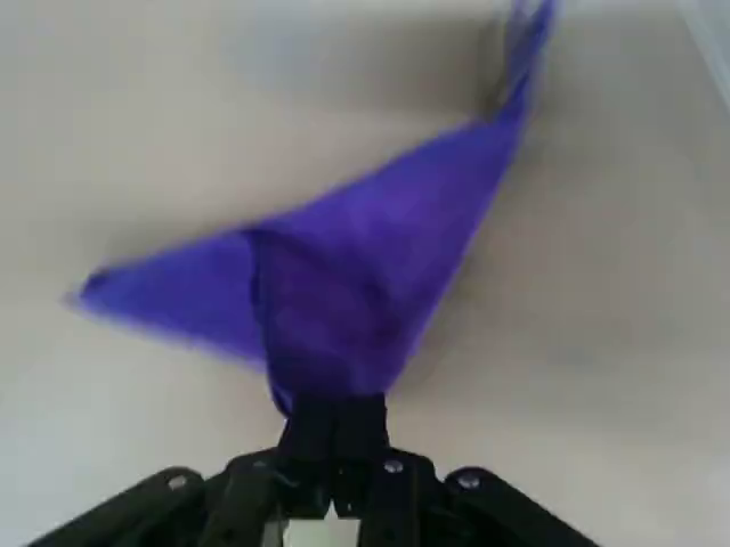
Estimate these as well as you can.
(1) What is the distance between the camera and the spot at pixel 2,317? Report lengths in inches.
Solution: 12.3 inches
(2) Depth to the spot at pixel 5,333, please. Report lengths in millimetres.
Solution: 321 millimetres
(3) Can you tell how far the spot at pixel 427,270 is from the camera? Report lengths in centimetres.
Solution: 23.9 centimetres
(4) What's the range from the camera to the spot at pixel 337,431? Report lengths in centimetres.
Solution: 12.0 centimetres
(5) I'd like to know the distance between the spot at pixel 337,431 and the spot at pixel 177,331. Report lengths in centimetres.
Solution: 20.8 centimetres
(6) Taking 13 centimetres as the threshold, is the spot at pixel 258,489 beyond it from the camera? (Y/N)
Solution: N
